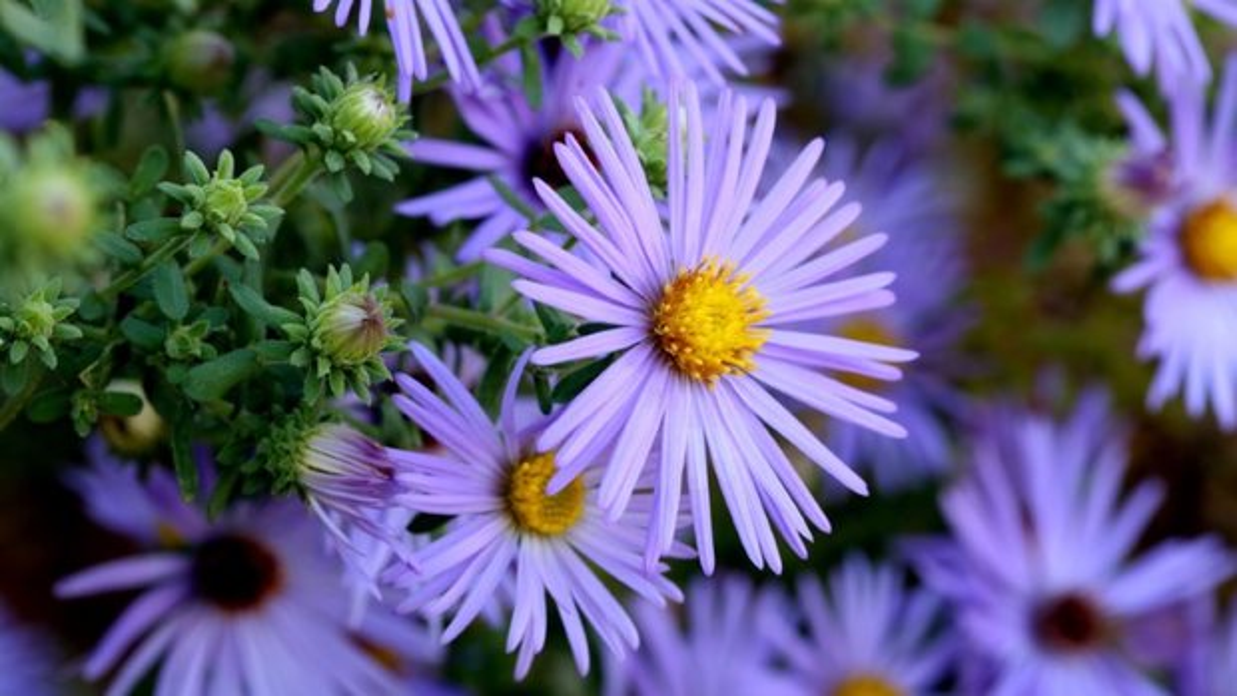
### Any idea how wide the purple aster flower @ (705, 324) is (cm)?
3.6

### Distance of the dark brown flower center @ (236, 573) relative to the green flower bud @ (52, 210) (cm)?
9.4

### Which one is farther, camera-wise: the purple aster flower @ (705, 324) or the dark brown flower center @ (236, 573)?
dark brown flower center

